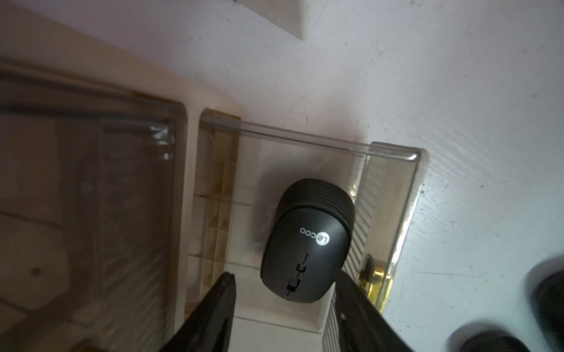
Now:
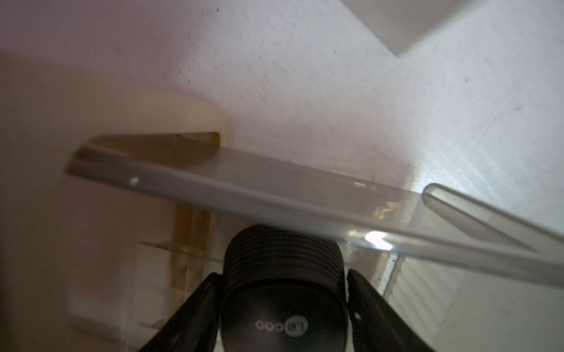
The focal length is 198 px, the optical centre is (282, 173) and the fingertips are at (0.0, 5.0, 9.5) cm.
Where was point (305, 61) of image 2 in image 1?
[249, 56]
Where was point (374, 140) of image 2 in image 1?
[302, 94]
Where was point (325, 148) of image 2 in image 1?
[273, 107]
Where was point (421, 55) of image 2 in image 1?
[315, 35]
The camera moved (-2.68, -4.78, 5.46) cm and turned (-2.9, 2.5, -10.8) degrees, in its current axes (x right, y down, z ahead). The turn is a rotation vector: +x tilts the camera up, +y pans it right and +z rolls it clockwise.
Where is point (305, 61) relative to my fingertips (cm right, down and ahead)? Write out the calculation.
Match in image 1: (249, 56)
Lens distortion: small
Corrected for the turn = (249, 56) rotated by (2.9, -2.5, 10.8) degrees = (263, 36)
Shift in x = 263 − 305 = -42 px
Pixels from centre = 263 − 282 = -19 px
Depth = (focal length × move right − pixels from centre × move ahead) / shift = (198 × (-2.68) − (-19) × 5.46) / (-42) = (-530.64 − (-103.74)) / (-42) = -426.9 / (-42) = 10.2 cm
Right of the camera ≈ 1.2 cm
Down from the camera ≈ -5.4 cm
From the fingertips = (right, down, depth) − fingertips = (1.2, -5.4, 10.2) − (0.0, 5.0, 9.5) = (1.2, -10.4, 0.7) cm
Is that point where the fingertips would close? no
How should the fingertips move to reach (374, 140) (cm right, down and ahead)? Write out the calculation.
Match in image 1: (302, 94)
Lens distortion: small
Corrected for the turn = (302, 94) rotated by (2.9, -2.5, 10.8) degrees = (309, 87)
Shift in x = 309 − 374 = -65 px
Pixels from centre = 309 − 282 = 27 px
Depth = (focal length × move right − pixels from centre × move ahead) / shift = (198 × (-2.68) − 27 × 5.46) / (-65) = (-530.64 − 147.42) / (-65) = -678.06 / (-65) = 10.4 cm
Right of the camera = (x − centre x) × depth / focal length = (374 − 282) × 10.4 / 198 = 4.8 cm
Down from the camera = (y − centre y) × depth / focal length = (140 − 173) × 10.4 / 198 = -1.7 cm
From the fingertips = (right, down, depth) − fingertips = (4.8, -1.7, 10.4) − (0.0, 5.0, 9.5) = (4.8, -6.7, 0.9) cm
Is that point where the fingertips would close? no
